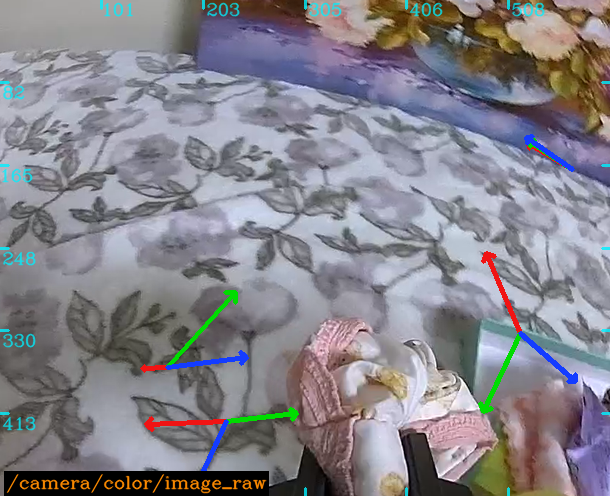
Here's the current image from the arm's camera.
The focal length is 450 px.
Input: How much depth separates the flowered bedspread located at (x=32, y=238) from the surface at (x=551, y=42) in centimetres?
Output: 7.8cm
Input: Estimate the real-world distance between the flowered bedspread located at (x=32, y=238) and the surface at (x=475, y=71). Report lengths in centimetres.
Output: 44.9cm
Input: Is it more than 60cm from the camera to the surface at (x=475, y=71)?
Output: no
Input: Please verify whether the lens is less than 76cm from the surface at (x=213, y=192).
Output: yes
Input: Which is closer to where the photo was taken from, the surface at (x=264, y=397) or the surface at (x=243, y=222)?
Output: the surface at (x=264, y=397)
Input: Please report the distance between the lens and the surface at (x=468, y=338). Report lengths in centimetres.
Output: 29.5cm
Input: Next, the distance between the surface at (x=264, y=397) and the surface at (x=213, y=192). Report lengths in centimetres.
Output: 17.7cm
